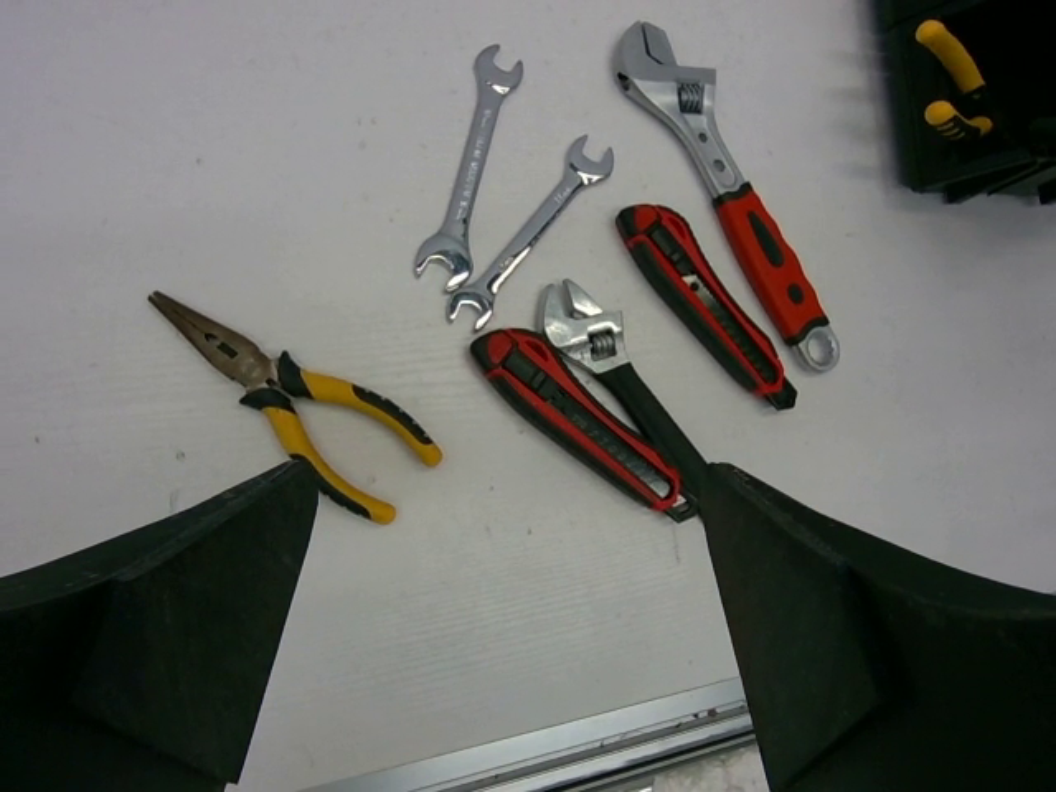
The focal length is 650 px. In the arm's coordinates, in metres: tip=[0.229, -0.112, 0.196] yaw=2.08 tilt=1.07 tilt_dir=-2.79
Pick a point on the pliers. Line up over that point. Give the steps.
Pliers: pixel (273, 380)
Where the gripper would land: (414, 495)
Error right in the image ≈ -0.073 m
Error up in the image ≈ 0.056 m
Image right, in the arm's axes = (cos(yaw), sin(yaw)) = (cos(2.08), sin(2.08)) = (-0.487, 0.873)
Image up, in the arm's axes = (-sin(yaw), cos(yaw)) = (-0.873, -0.487)
Move = error right × image right + error up × image up = -0.073 × (-0.487, 0.873) + 0.056 × (-0.873, -0.487) = (-0.013, -0.091) m
New position = tip + move = (0.229, -0.112) + (-0.013, -0.091) = (0.216, -0.203) m
Distance to move = √((-0.013)² + (-0.091)²) = 0.092 m
Lined up before the move (within 0.02 m)? 0.092 ≥ 0.02, so no
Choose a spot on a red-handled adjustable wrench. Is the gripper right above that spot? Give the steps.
Red-handled adjustable wrench: pixel (677, 91)
Where the gripper would land: (414, 495)
Error right in the image ≈ 0.155 m
Error up in the image ≈ 0.253 m
Image right, in the arm's axes = (cos(yaw), sin(yaw)) = (cos(2.08), sin(2.08)) = (-0.487, 0.873)
Image up, in the arm's axes = (-sin(yaw), cos(yaw)) = (-0.873, -0.487)
Move = error right × image right + error up × image up = 0.155 × (-0.487, 0.873) + 0.253 × (-0.873, -0.487) = (-0.296, 0.012) m
New position = tip + move = (0.229, -0.112) + (-0.296, 0.012) = (-0.067, -0.100) m
Distance to move = √((-0.296)² + 0.012²) = 0.296 m
Lined up (within 0.02 m)? 0.296 ≥ 0.02, so no
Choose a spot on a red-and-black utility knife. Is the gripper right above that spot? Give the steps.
Red-and-black utility knife: pixel (657, 238)
Where the gripper would land: (414, 495)
Error right in the image ≈ 0.136 m
Error up in the image ≈ 0.151 m
Image right, in the arm's axes = (cos(yaw), sin(yaw)) = (cos(2.08), sin(2.08)) = (-0.487, 0.873)
Image up, in the arm's axes = (-sin(yaw), cos(yaw)) = (-0.873, -0.487)
Move = error right × image right + error up × image up = 0.136 × (-0.487, 0.873) + 0.151 × (-0.873, -0.487) = (-0.198, 0.045) m
New position = tip + move = (0.229, -0.112) + (-0.198, 0.045) = (0.031, -0.067) m
Distance to move = √((-0.198)² + 0.045²) = 0.203 m
Lined up (within 0.02 m)? 0.203 ≥ 0.02, so no
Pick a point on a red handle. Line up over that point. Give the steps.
Red handle: pixel (771, 264)
Where the gripper would land: (414, 495)
Error right in the image ≈ 0.218 m
Error up in the image ≈ 0.145 m
Image right, in the arm's axes = (cos(yaw), sin(yaw)) = (cos(2.08), sin(2.08)) = (-0.487, 0.873)
Image up, in the arm's axes = (-sin(yaw), cos(yaw)) = (-0.873, -0.487)
Move = error right × image right + error up × image up = 0.218 × (-0.487, 0.873) + 0.145 × (-0.873, -0.487) = (-0.233, 0.120) m
New position = tip + move = (0.229, -0.112) + (-0.233, 0.120) = (-0.004, 0.008) m
Distance to move = √((-0.233)² + 0.120²) = 0.262 m
Lined up before the move (within 0.02 m)? 0.262 ≥ 0.02, so no
